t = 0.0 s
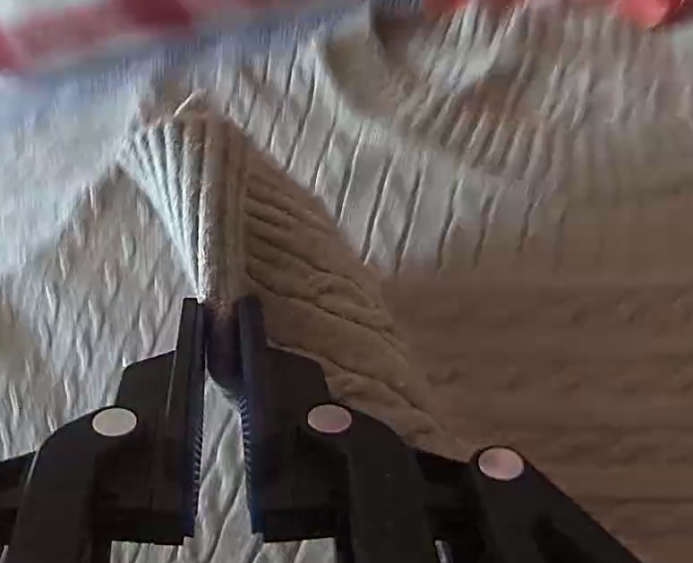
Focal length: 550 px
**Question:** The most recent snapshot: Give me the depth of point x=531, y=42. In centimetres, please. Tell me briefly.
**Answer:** About 22.3 cm from the camera.

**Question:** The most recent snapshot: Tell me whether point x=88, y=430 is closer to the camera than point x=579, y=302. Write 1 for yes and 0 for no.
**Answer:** 1

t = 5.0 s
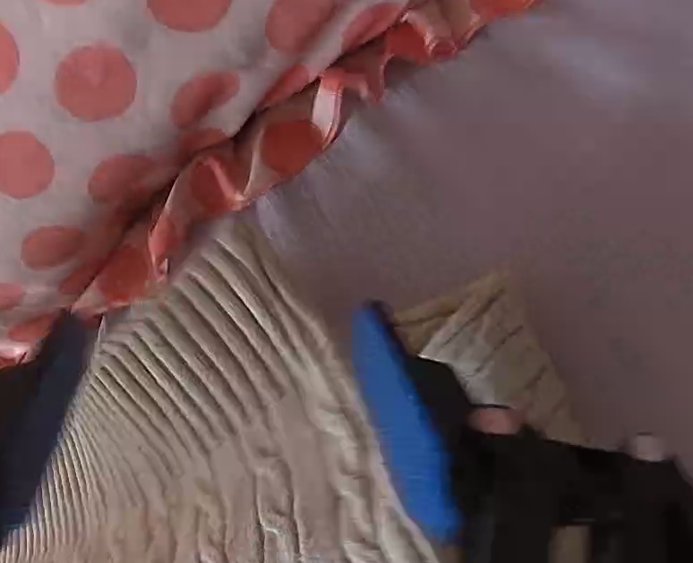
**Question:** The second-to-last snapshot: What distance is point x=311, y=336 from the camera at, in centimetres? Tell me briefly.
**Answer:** About 13.5 cm.

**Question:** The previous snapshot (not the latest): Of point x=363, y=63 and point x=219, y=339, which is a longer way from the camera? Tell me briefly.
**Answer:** Point x=363, y=63 is the more distant one.

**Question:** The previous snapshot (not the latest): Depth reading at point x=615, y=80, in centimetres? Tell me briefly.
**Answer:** 20.4 cm or so.

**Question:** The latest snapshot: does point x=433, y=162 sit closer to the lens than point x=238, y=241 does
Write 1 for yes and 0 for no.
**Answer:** 1

